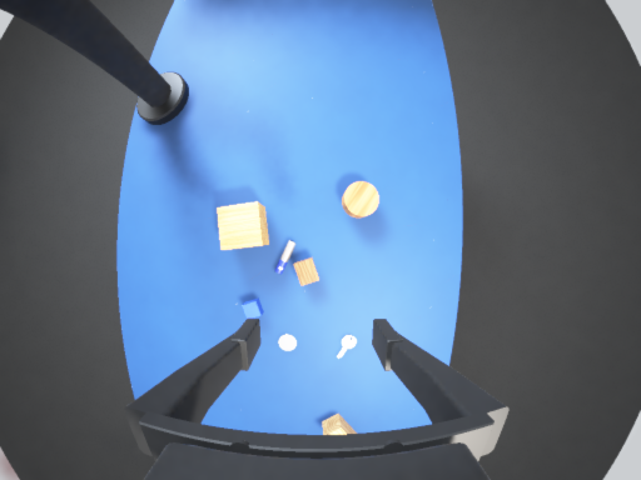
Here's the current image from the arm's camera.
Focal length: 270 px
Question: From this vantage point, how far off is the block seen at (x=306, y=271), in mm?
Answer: 325

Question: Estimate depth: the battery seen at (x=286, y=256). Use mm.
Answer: 337

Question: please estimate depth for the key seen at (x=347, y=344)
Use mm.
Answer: 346

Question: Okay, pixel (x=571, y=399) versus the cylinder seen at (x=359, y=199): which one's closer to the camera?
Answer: cylinder seen at (x=359, y=199)

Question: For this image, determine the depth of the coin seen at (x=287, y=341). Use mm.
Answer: 345

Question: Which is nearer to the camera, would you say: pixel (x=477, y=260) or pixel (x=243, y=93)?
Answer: pixel (x=243, y=93)

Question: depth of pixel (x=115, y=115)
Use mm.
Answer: 1019

